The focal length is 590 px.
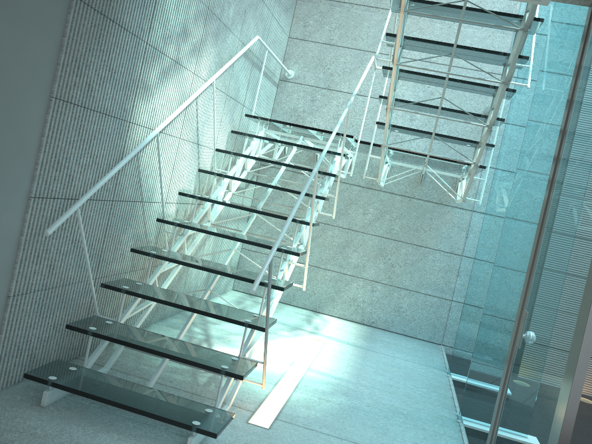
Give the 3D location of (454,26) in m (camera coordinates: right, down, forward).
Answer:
(1.40, -1.73, 5.15)

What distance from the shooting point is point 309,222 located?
311 centimetres

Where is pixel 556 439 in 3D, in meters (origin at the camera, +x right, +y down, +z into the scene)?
(0.69, 0.58, 1.59)

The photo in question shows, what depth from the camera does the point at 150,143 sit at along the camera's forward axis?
321cm

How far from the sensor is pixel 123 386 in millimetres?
2477

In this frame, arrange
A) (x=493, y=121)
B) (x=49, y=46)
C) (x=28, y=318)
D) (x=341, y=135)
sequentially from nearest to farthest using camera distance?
1. (x=49, y=46)
2. (x=28, y=318)
3. (x=493, y=121)
4. (x=341, y=135)

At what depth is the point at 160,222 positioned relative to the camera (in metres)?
3.59

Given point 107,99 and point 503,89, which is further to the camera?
point 503,89

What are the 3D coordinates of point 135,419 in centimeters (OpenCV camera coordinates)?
(-66, 81, 246)

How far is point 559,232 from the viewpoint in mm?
2044

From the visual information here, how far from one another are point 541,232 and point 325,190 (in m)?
1.95

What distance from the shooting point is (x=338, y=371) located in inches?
148

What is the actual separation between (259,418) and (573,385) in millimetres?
1564

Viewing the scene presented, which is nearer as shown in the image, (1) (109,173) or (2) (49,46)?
(2) (49,46)

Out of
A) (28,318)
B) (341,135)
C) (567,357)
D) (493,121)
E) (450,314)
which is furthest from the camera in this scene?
(450,314)

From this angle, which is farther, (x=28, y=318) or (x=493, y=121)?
(x=493, y=121)

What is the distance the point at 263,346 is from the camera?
3.93m

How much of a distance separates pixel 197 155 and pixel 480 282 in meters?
2.00

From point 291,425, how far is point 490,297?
1.28m

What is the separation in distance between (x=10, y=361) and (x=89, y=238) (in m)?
0.65

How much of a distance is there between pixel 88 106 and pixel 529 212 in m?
2.02

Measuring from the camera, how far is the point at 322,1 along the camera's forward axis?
5.37 meters

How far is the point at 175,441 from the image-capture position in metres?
2.34
